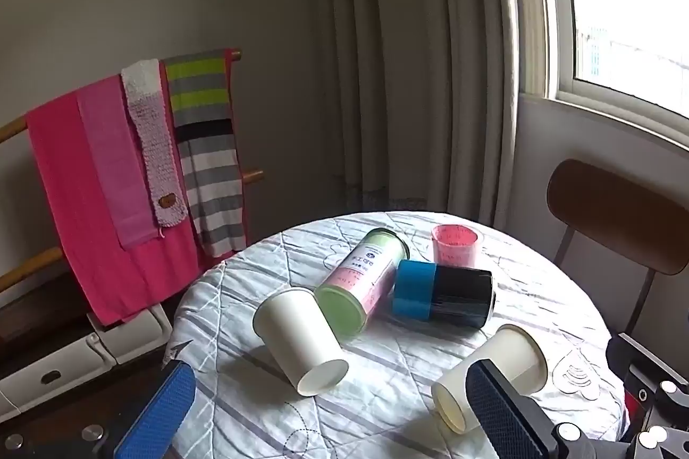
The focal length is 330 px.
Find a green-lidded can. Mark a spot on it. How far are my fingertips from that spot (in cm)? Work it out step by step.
Where the fingertips would meet: pixel (327, 353), depth ≈ 13.1 cm
Green-lidded can: pixel (351, 290), depth ≈ 33.0 cm
Ahead = object depth − fingertip depth = 33.0 − 13.1 = 19.9 cm
Right of the fingertips ≈ 2.4 cm
Down from the fingertips ≈ -1.2 cm
Distance = √(ahead² + right² + down²) = √(19.9² + 2.4² + (-1.2)²) = 20.1 cm
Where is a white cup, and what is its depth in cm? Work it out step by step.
Pixel: (289, 322)
Edge pixels: (274, 294), (323, 390)
Span in pixels = √((323 − 274)² + (390 − 294)²) = 108 px
Actual span ≈ 10.4 cm
Depth = focal length × actual span / span in pixels = 330 × 10.4 / 108 = 31.8 cm
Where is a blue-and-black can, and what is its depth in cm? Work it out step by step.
Pixel: (428, 290)
Edge pixels: (440, 320), (448, 266)
Span in pixels = √((448 − 440)² + (320 − 266)²) = 55 px
Actual span ≈ 6.0 cm
Depth = focal length × actual span / span in pixels = 330 × 6.0 / 55 = 36.0 cm
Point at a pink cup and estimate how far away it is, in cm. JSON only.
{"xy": [455, 243], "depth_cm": 40.9}
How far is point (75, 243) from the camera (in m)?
0.837
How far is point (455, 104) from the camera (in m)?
0.835
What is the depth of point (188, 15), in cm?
95.3
